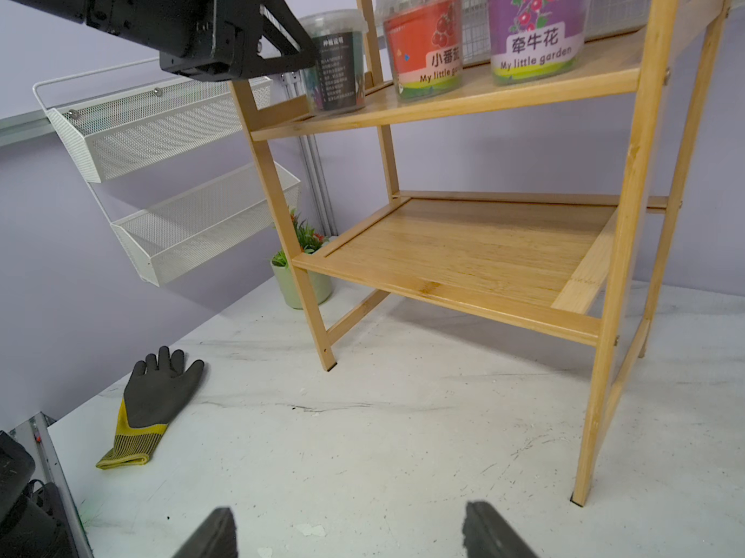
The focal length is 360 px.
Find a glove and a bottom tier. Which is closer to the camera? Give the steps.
Glove: at (160, 385), depth ≈ 59.3 cm
Bottom tier: at (507, 261), depth ≈ 34.3 cm
Comparison: 34.3 < 59.3
Answer: bottom tier
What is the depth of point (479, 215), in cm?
43.7
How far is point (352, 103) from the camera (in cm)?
33.1
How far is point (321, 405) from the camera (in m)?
0.499
